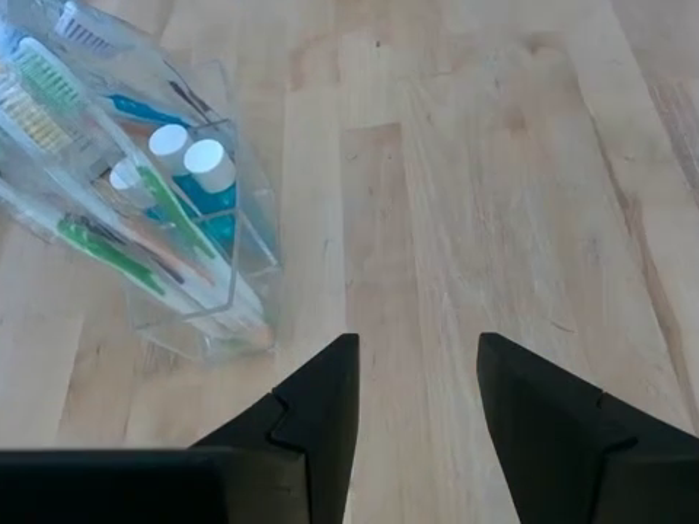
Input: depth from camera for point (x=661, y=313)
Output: 26.8 cm
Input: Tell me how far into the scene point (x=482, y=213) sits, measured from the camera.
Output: 31.9 cm
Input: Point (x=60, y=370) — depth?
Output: 32.4 cm
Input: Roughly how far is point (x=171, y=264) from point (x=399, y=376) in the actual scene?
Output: 14.4 cm
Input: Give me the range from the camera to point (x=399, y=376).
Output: 28.1 cm
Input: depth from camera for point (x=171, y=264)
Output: 25.2 cm
